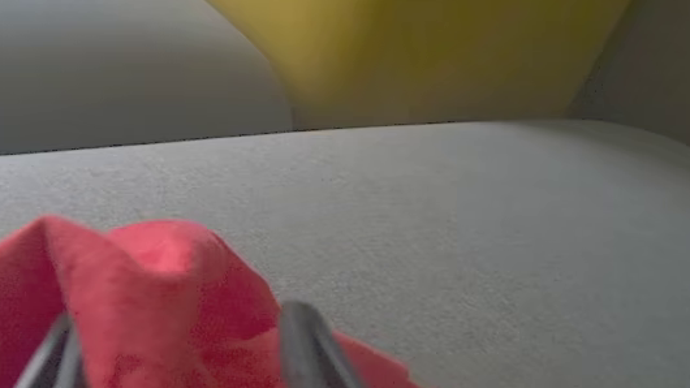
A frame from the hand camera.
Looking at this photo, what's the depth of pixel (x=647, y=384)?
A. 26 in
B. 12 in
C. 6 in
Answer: B
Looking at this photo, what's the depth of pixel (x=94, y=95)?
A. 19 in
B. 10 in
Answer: A
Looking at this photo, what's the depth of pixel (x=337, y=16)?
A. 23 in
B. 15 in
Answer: A
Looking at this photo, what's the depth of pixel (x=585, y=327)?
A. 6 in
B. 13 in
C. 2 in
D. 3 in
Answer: B
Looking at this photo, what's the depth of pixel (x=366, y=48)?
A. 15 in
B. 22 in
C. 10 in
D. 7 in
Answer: B
